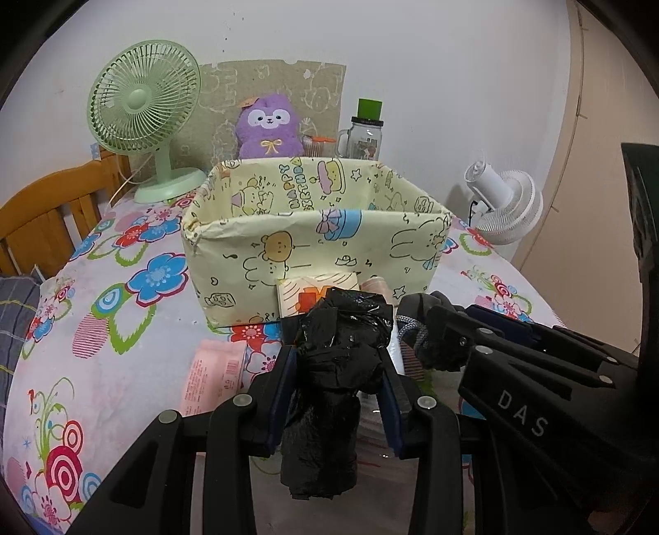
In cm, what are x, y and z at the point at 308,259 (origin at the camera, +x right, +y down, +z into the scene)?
(-1.6, -1.9, 16.9)

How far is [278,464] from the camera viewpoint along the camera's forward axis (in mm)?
124

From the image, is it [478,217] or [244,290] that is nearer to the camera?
[244,290]

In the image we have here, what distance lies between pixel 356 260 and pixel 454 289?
150mm

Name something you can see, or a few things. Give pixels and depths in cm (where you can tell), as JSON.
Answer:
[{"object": "purple plush", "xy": [268, 128], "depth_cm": 43.5}, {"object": "crumpled black plastic bag", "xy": [334, 371], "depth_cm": 10.4}, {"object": "pink packet", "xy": [214, 371], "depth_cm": 15.8}, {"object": "tissue pack", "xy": [317, 288], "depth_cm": 15.9}, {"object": "glass jar", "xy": [365, 136]}, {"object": "wooden chair", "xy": [45, 214]}]

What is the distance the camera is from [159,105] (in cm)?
25.3

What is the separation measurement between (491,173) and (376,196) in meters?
0.57

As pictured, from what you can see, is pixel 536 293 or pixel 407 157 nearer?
pixel 536 293

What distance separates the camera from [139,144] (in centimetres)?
28.6

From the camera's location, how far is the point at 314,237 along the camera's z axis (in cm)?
15.7

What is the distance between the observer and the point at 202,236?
0.13m

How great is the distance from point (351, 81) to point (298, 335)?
0.66 meters

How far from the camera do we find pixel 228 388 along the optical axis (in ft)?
0.49

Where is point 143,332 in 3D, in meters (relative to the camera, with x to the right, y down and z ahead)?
(-0.170, 0.041, 0.180)

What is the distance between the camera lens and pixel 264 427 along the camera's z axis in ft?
0.22

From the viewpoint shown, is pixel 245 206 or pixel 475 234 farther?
pixel 475 234

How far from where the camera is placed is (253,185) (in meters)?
0.26

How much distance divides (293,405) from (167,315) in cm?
16.9
